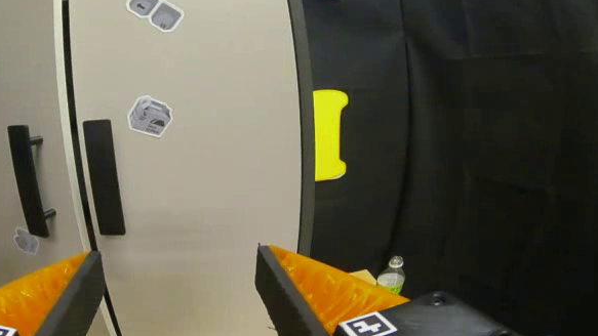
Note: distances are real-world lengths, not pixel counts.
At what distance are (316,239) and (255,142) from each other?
87.2cm

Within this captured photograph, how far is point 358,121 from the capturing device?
1.093m

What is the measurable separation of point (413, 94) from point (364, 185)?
0.391m

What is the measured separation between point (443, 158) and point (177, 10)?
0.965m

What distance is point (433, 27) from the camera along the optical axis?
942 millimetres

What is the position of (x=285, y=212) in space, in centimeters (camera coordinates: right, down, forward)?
(-1.4, 6.4, 41.9)

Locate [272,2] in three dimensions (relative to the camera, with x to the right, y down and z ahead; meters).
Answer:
(-0.018, -0.213, 0.338)

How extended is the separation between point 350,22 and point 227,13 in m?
0.796

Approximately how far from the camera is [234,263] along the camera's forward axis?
16.63 inches

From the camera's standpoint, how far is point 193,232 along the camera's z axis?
0.388m

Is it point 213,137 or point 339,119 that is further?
point 339,119

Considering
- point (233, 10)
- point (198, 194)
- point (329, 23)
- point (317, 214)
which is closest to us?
point (233, 10)

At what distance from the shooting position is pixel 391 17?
40.81 inches

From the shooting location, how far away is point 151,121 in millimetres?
330

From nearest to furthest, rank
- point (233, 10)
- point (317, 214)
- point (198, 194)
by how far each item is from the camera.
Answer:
point (233, 10) → point (198, 194) → point (317, 214)

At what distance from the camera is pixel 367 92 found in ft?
3.527

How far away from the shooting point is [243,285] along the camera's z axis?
441mm

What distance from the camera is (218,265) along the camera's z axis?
41.7cm

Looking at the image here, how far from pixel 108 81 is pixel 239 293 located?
37.0 cm

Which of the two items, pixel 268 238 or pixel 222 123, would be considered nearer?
pixel 222 123

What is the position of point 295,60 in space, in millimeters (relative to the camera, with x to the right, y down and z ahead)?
(1, -139, 368)

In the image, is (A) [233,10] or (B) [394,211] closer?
(A) [233,10]

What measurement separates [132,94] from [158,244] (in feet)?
0.703
